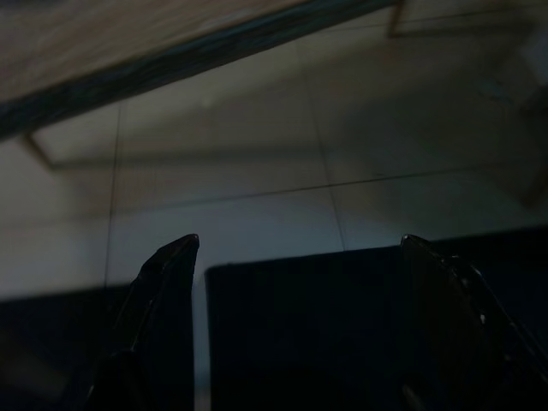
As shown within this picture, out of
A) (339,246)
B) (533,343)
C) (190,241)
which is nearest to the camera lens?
(533,343)

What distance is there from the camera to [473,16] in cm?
103.9

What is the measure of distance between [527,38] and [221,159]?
37.12 inches

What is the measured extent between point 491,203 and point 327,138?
41.6 centimetres

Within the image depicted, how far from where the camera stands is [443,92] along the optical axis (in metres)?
0.909

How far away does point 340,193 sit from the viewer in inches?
31.77

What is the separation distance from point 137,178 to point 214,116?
23.8 centimetres

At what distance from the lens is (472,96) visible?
91.3 cm

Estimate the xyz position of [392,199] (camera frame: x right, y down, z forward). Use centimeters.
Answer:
(26.8, -1.1, 81.1)

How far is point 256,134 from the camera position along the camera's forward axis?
33.40 inches

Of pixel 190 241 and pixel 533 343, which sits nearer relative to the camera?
pixel 533 343

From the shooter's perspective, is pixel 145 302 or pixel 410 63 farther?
pixel 410 63

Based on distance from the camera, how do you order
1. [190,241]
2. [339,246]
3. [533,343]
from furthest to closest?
[339,246]
[190,241]
[533,343]

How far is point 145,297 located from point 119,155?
0.840 meters

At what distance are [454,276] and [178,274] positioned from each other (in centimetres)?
6.5

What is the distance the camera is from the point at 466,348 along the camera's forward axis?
75mm

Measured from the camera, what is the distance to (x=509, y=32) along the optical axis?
1.016 metres

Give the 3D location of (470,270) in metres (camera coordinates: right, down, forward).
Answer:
(0.046, 0.016, 0.083)

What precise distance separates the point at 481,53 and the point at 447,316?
1136 millimetres

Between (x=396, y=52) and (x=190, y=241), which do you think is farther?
(x=396, y=52)

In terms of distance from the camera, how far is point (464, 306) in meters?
0.075

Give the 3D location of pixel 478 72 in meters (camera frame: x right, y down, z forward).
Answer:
(0.549, -0.362, 0.946)

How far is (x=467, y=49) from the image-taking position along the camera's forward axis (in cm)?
97.8
